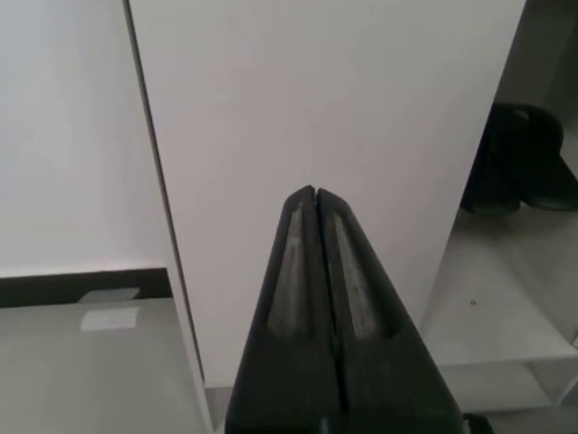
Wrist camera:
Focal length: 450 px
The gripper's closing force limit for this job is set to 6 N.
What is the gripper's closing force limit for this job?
The closing force limit is 6 N.
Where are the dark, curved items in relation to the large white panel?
They are to the right of the white panel, inside an open compartment.
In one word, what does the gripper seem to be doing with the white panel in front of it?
Approaching
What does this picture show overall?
A dark two-fingered gripper points toward a white panel, with a pale floor on the left and dark, shoe-like items in an open compartment on the right.
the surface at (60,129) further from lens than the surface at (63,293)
no
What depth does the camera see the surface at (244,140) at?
12.3 inches
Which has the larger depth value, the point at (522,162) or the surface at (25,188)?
the surface at (25,188)
